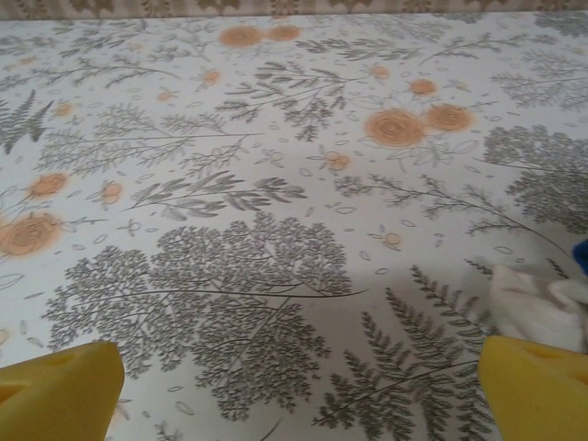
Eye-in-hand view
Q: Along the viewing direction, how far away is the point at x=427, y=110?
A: 10.3 inches
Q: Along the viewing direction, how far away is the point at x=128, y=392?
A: 6.2 inches
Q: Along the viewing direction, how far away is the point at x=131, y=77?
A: 11.9 inches
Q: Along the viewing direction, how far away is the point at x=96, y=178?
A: 9.2 inches
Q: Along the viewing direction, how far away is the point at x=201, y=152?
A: 9.6 inches
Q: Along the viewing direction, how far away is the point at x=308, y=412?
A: 5.9 inches
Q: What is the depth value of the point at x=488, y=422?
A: 5.7 inches
